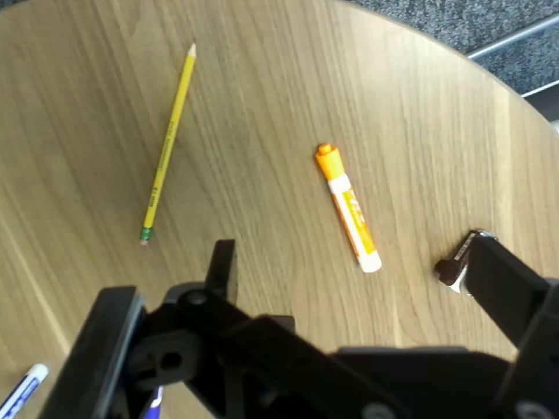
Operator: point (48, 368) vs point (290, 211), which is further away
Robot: Point (48, 368).
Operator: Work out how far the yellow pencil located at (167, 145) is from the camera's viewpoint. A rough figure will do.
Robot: 37 centimeters.
